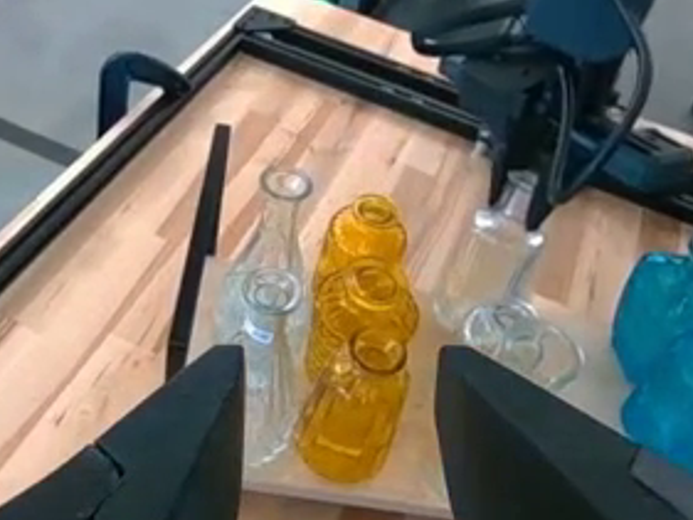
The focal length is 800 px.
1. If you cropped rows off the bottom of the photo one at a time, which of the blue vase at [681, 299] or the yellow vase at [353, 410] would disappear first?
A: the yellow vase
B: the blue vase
A
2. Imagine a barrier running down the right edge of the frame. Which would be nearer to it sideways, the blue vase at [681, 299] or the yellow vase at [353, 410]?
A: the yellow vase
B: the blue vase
B
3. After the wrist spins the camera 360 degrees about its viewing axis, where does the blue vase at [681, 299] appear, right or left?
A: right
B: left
A
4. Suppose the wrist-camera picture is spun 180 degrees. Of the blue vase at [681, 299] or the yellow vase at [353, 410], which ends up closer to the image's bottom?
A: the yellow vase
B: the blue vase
B
